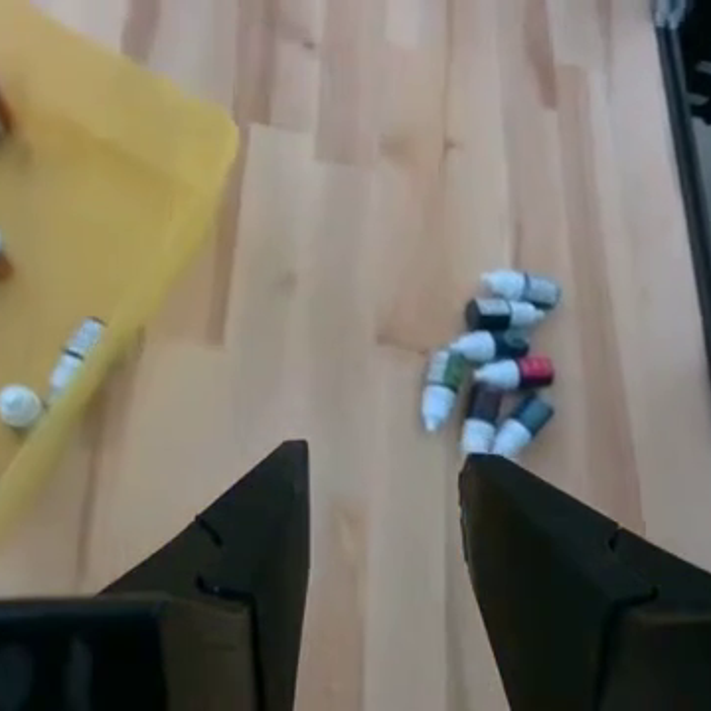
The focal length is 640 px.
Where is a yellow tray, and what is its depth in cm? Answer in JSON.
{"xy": [99, 188], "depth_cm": 37.4}
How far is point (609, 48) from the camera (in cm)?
50.3
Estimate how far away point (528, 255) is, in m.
0.423
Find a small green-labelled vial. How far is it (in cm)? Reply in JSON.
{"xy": [451, 366], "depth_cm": 36.5}
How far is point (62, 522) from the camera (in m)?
0.313
